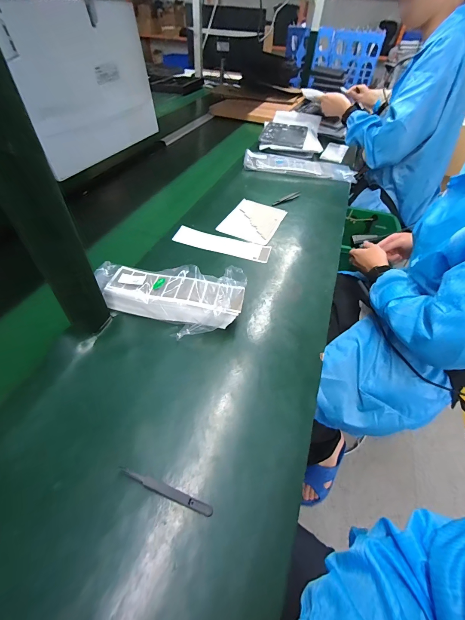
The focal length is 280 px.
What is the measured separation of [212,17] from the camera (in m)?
1.635

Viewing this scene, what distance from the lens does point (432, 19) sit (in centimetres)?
88.9

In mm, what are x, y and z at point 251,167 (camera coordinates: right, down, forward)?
(61, -466, 916)

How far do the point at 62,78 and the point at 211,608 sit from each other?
2.943ft

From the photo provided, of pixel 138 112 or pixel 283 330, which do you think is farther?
pixel 138 112

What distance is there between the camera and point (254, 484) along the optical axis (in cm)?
33.0

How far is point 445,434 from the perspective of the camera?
1112mm

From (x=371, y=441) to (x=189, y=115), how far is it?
2117mm

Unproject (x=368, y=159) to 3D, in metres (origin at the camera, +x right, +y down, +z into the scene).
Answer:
(0.491, -0.542, 1.011)

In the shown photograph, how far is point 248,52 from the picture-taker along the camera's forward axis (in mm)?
1720

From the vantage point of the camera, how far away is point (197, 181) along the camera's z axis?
102.5 centimetres

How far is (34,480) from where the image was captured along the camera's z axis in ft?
1.021

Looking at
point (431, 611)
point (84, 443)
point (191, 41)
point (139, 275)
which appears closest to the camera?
point (431, 611)

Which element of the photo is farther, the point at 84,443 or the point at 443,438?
the point at 443,438

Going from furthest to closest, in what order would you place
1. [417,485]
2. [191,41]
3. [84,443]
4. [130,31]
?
[191,41] → [417,485] → [130,31] → [84,443]

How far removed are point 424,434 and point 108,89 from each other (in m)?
1.547

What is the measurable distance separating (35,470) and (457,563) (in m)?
0.424

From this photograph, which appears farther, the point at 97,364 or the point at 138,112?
the point at 138,112

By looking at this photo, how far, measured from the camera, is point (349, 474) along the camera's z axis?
3.281ft

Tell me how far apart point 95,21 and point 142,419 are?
0.812 m

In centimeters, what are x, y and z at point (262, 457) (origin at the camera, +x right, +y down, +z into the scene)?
(3.8, 18.4, 35.0)

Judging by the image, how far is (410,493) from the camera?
0.975 m

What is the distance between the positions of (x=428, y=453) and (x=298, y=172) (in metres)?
1.137
